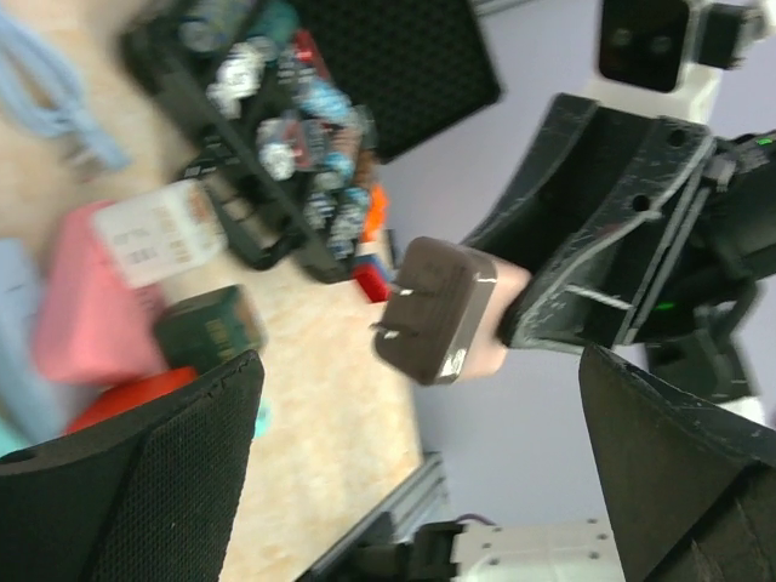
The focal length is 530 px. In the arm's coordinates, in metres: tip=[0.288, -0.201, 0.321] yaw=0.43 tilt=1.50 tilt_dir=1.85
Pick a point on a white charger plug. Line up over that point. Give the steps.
White charger plug: at (160, 233)
Where the gripper would land: left of the picture
Offset right in the picture: about 0.055 m
Offset up in the picture: about 0.148 m
Picture right, in the arm's axes = (cos(yaw), sin(yaw)) = (cos(0.43), sin(0.43)) = (0.909, 0.417)
Picture up, in the arm's axes = (-sin(yaw), cos(yaw)) = (-0.417, 0.909)
Move = offset right * picture right + offset up * picture up = 0.055 * (0.909, 0.417) + 0.148 * (-0.417, 0.909) = (-0.012, 0.157) m
New position = tip + move = (0.288, -0.201) + (-0.012, 0.157) = (0.276, -0.044) m
Distance to move = sqrt((-0.012)^2 + 0.157^2) = 0.157 m
Lined up before the move (within 0.02 m)? 0.157 >= 0.02, so no
